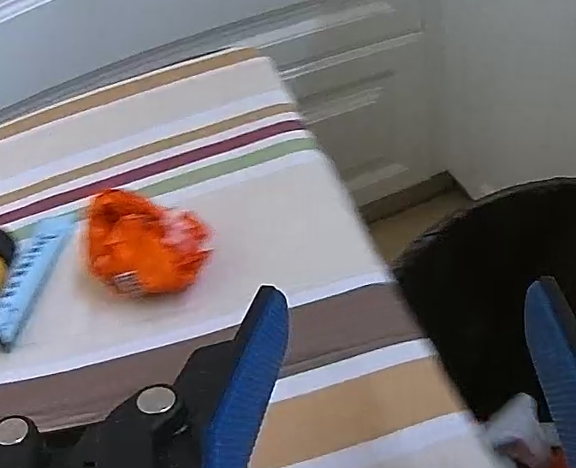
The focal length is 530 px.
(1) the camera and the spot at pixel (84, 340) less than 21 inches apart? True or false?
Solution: true
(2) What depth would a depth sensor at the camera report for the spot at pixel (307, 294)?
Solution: 8.1 inches
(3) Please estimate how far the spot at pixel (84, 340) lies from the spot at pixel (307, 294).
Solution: 3.9 inches
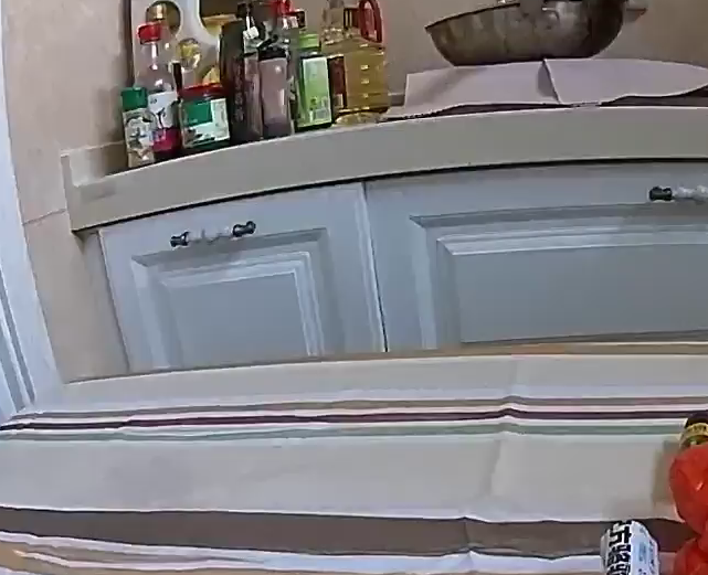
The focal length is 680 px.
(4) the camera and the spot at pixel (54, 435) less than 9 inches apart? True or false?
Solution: false
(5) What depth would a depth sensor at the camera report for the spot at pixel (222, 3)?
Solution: 43.1 inches
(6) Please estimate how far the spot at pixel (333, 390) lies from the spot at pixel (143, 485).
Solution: 6.4 inches
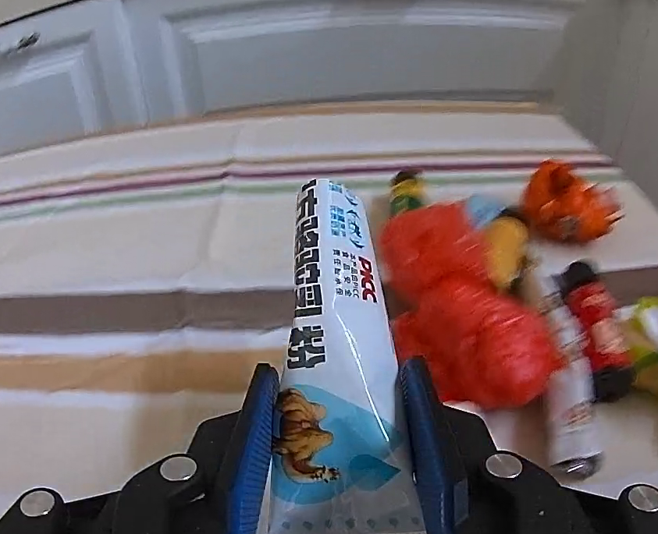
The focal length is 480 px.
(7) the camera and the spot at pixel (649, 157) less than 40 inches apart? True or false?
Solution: true
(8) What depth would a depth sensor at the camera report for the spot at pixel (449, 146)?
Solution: 13.9 inches
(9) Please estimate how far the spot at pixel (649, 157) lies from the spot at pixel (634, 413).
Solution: 27.3 inches
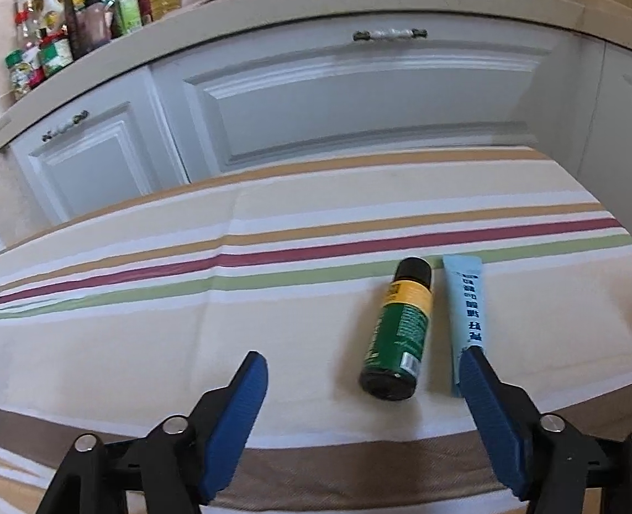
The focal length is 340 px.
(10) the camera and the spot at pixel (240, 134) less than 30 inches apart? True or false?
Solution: true
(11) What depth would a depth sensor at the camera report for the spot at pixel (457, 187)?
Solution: 9.4 inches
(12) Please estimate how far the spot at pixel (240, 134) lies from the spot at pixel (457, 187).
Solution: 17.2 inches
